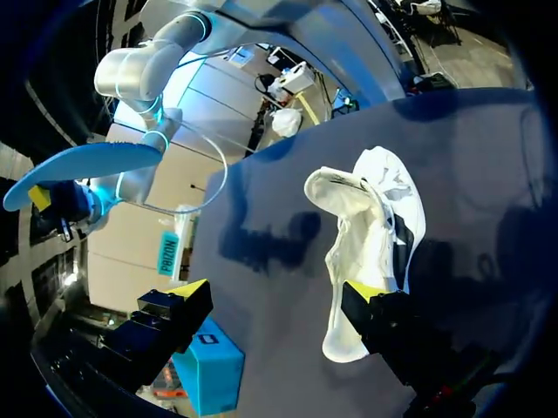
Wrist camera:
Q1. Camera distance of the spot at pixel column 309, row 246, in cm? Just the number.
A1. 35.6

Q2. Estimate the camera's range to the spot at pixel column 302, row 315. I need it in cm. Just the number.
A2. 31.6

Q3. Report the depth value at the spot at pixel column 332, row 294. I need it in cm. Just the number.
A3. 28.4

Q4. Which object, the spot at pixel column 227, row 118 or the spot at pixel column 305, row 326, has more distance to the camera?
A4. spot at pixel column 227, row 118

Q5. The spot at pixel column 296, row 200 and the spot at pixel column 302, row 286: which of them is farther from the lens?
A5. spot at pixel column 296, row 200

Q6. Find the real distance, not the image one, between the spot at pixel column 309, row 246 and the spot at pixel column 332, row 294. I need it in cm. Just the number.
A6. 10.9

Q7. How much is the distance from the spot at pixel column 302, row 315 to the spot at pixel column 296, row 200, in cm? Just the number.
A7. 24.9

